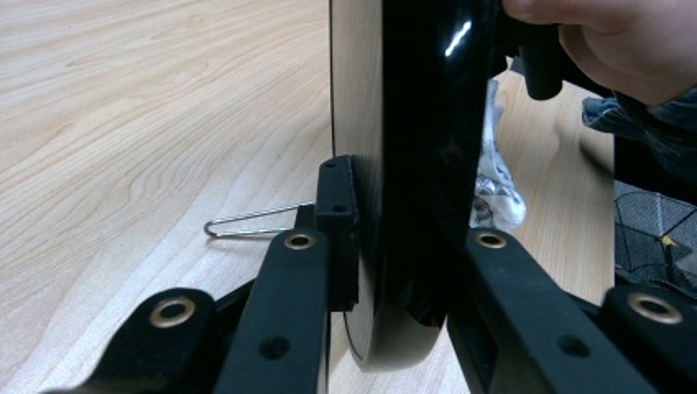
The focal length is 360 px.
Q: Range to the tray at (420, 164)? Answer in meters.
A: Approx. 0.060m
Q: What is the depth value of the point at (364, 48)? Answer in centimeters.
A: Approx. 7.2cm
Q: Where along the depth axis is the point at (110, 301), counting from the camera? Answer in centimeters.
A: Approx. 16.4cm
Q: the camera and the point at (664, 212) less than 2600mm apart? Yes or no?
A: Yes
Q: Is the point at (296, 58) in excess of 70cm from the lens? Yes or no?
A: No
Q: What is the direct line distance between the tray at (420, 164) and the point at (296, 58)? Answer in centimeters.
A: Approx. 32.1cm
